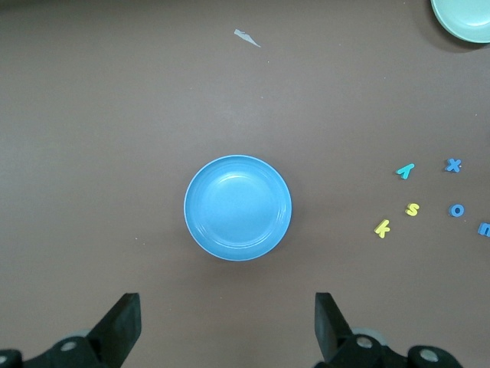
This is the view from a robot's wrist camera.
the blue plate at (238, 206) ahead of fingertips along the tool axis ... 398mm
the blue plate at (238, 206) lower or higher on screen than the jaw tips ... higher
